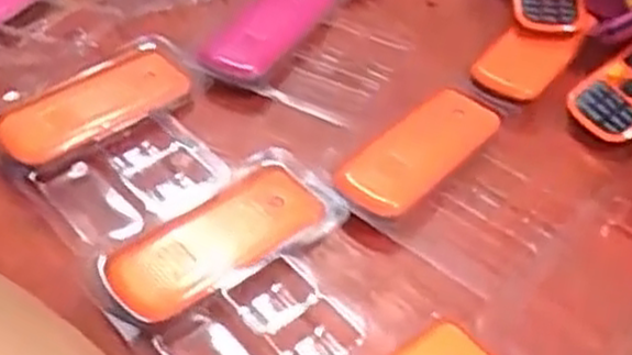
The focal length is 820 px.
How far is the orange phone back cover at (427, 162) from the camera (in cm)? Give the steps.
Endpoints: (355, 204), (478, 102)
Actual size ≈ 8.9 cm
Size in the image = √((478 - 355)² + (204 - 102)²) = 160 px
Distance from the camera = focal length × actual size / size in the image = 820 × 8.9 / 160 = 45.6 cm
